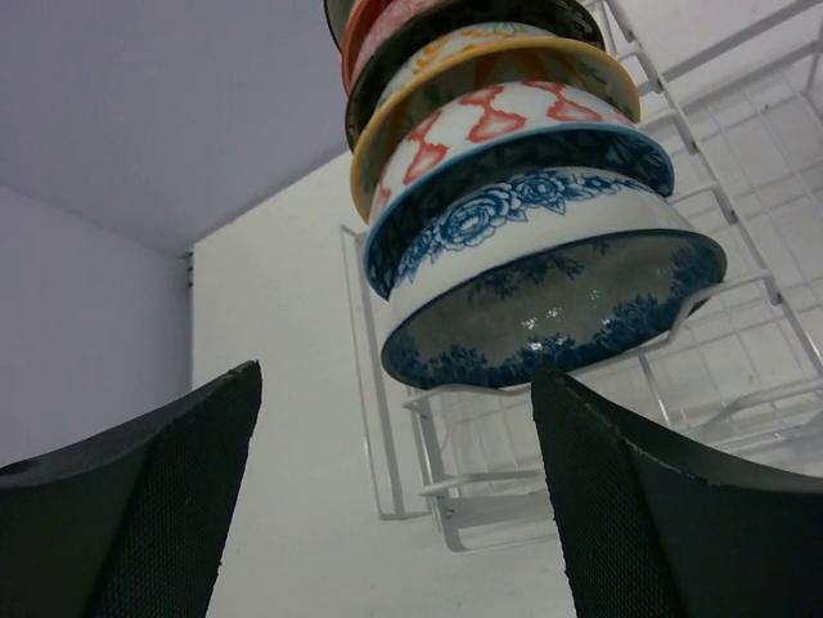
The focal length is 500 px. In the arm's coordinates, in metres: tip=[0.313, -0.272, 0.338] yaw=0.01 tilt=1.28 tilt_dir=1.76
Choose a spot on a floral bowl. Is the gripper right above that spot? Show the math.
Floral bowl: at (570, 286)
Spot straight below the gripper: (605, 472)
Error right in the image ≈ 0.040 m (as if seen from straight overhead; perspective puts the point's pixel left of the landing spot)
Error up in the image ≈ 0.060 m
Image right, in the arm's axes = (cos(yaw), sin(yaw)) = (cos(0.01), sin(0.01)) = (1.000, 0.010)
Image up, in the arm's axes = (-sin(yaw), cos(yaw)) = (-0.010, 1.000)
Move = error right · image right + error up · image up = 0.040 · (1.000, 0.010) + 0.060 · (-0.010, 1.000) = (0.039, 0.060) m
Goal = tip + move = (0.313, -0.272) + (0.039, 0.060) = (0.352, -0.212) m
Distance to move = √(0.039² + 0.060²) = 0.072 m
Lined up (within 0.02 m)? 0.072 ≥ 0.02, so no
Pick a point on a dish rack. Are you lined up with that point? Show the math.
Dish rack: at (733, 379)
Spot straight below the gripper: (605, 472)
Error right in the image ≈ 0.106 m
Error up in the image ≈ 0.063 m
Image right, in the arm's axes = (cos(yaw), sin(yaw)) = (cos(0.01), sin(0.01)) = (1.000, 0.010)
Image up, in the arm's axes = (-sin(yaw), cos(yaw)) = (-0.010, 1.000)
Move = error right · image right + error up · image up = 0.106 · (1.000, 0.010) + 0.063 · (-0.010, 1.000) = (0.105, 0.064) m
Goal = tip + move = (0.313, -0.272) + (0.105, 0.064) = (0.418, -0.208) m
Distance to move = √(0.105² + 0.064²) = 0.123 m
Lined up (within 0.02 m)? 0.123 ≥ 0.02, so no
